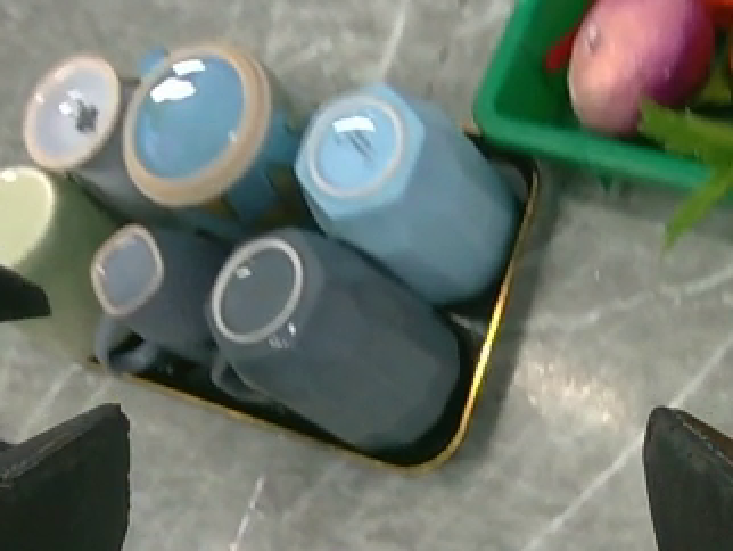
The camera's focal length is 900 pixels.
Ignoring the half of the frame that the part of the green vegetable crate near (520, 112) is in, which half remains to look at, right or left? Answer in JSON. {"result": "left"}
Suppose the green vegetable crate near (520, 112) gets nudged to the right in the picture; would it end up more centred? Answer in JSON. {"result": "no"}
